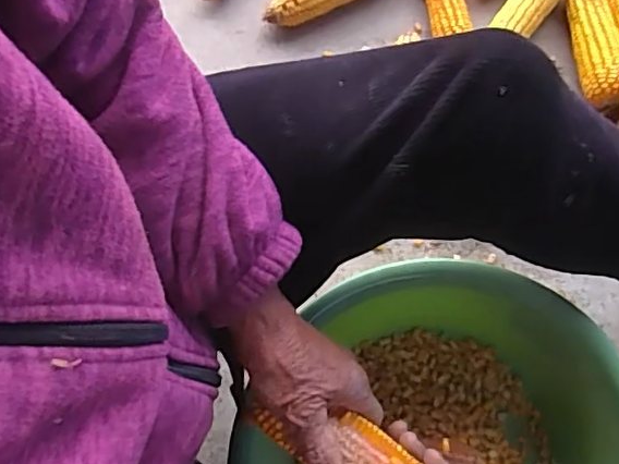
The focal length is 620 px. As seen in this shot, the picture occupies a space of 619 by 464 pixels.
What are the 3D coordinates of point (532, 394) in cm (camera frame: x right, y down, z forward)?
(22.8, 16.6, 62.4)

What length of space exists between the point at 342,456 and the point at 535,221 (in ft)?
0.680

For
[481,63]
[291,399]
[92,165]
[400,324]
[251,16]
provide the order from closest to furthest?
1. [92,165]
2. [481,63]
3. [291,399]
4. [400,324]
5. [251,16]

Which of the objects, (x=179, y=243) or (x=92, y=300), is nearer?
(x=92, y=300)

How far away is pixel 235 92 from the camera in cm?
41.4

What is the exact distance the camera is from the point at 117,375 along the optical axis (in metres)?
0.233

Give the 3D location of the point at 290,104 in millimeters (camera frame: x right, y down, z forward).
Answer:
(-11, -80, 391)

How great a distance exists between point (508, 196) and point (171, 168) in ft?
0.693

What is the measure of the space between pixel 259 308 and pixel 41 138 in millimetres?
209

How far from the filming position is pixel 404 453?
16.70 inches

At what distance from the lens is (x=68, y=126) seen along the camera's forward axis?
207 mm

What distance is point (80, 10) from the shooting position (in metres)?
0.277

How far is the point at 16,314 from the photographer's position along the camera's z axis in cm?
21.0

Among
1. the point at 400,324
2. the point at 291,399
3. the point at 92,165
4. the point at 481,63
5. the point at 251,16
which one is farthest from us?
the point at 251,16

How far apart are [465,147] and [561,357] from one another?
279 millimetres

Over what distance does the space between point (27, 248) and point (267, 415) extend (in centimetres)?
24.7

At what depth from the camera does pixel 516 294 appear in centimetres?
53.5

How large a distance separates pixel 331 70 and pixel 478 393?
1.252ft

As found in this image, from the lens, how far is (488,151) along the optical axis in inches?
14.74

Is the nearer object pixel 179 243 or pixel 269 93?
pixel 179 243

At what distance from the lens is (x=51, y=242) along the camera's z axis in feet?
0.715

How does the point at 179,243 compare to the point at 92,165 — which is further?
the point at 179,243

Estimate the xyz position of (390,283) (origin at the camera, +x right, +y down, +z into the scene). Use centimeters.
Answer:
(7.4, 4.7, 55.8)
